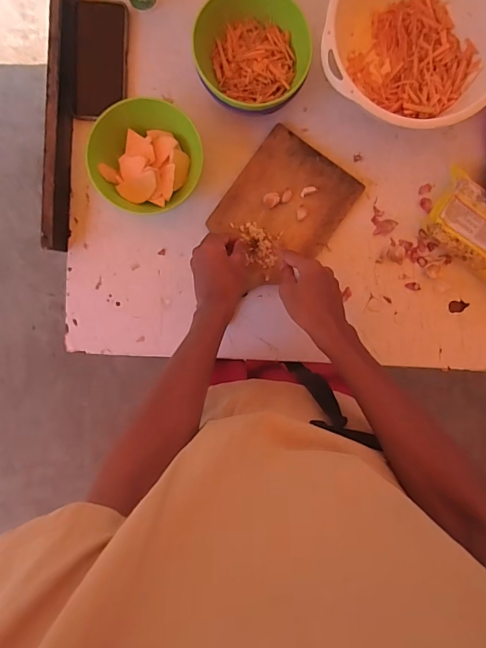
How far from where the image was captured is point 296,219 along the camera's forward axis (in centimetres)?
60.0

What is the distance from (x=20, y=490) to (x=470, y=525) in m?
1.491

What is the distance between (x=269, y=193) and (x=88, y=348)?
1.178ft

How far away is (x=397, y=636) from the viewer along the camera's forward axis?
0.210 meters

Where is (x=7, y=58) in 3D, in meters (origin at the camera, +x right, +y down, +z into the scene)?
(-0.763, -0.869, 1.352)

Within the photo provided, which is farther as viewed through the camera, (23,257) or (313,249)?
(23,257)

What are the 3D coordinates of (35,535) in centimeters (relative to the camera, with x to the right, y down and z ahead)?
(-13.2, 13.5, 28.2)

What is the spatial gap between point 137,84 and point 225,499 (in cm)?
58.5

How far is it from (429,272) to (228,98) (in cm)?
38.3

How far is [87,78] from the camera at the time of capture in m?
0.631

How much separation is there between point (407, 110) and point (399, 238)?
184mm

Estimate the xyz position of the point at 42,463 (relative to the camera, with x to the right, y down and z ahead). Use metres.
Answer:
(-0.667, 0.461, 1.457)

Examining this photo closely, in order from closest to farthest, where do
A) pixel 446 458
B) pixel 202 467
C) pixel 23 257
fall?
pixel 202 467 → pixel 446 458 → pixel 23 257

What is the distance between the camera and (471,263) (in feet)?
1.897

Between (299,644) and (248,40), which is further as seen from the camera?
(248,40)

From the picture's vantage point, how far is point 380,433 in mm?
417

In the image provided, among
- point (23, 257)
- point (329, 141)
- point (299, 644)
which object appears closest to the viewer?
point (299, 644)

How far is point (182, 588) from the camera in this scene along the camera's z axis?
244mm

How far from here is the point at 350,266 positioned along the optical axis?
2.021ft

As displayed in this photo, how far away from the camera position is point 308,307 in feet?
1.565

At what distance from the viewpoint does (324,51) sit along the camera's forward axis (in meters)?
0.503

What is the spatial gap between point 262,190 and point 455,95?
0.310 meters

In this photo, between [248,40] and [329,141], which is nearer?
[248,40]
